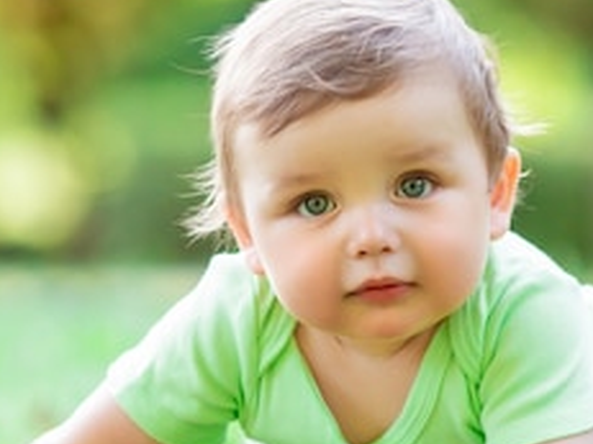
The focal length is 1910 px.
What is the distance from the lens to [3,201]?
30.2 metres

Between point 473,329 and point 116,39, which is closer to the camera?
point 473,329

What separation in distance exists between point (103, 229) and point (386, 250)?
13.1m

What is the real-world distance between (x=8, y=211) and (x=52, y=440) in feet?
90.2

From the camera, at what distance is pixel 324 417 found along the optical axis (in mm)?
2731

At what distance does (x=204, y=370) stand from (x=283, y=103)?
51cm

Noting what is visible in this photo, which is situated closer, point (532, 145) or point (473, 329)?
point (473, 329)

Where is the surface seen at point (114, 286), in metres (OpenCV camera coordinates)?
(-1.08, 0.38, 11.49)

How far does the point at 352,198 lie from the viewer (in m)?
2.47

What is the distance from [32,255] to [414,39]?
16614 millimetres

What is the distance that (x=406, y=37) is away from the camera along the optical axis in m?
2.53

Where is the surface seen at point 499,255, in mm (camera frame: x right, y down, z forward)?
(298, 49, 2801)

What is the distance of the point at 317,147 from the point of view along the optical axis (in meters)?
2.47

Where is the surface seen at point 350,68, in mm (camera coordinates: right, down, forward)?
(70, -200, 2482)

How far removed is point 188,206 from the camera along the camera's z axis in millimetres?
15053

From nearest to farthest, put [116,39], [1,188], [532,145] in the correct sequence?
[532,145]
[116,39]
[1,188]

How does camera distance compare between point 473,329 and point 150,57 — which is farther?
point 150,57

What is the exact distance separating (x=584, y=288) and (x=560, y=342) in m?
0.27

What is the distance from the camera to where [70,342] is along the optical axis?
7.22 metres

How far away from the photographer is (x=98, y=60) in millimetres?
18870

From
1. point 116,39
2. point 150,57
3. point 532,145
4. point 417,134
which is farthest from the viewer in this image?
point 150,57

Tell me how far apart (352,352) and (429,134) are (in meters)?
0.41

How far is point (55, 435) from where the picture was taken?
287cm
